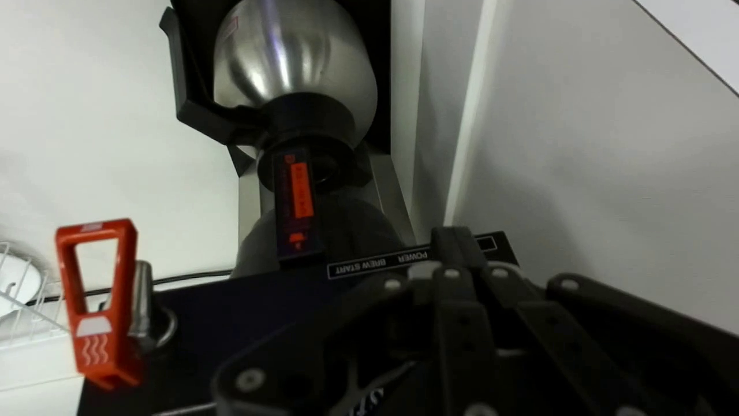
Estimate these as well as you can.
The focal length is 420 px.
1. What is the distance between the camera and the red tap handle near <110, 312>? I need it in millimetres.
About 156 millimetres.
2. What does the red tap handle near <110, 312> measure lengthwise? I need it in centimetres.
Roughly 6.6 centimetres at its longest.
